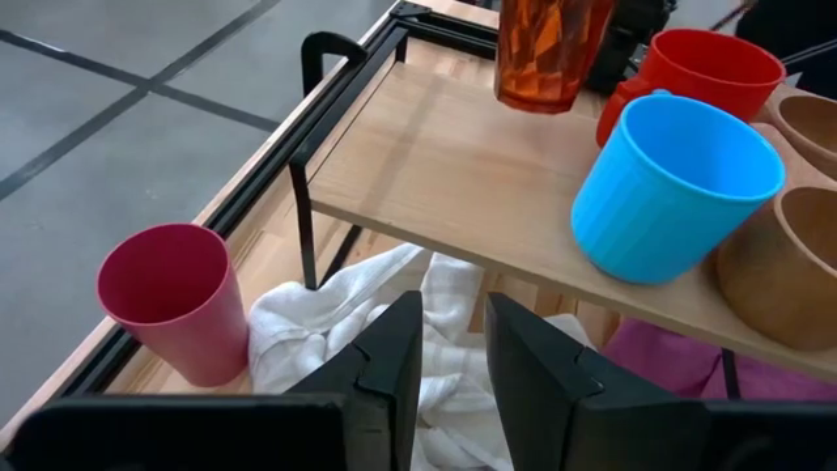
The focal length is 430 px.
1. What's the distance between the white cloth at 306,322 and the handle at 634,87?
The distance is about 313 millimeters.
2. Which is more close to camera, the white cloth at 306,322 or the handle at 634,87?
The handle is nearer the lens.
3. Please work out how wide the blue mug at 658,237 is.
Looks like 82 millimeters.
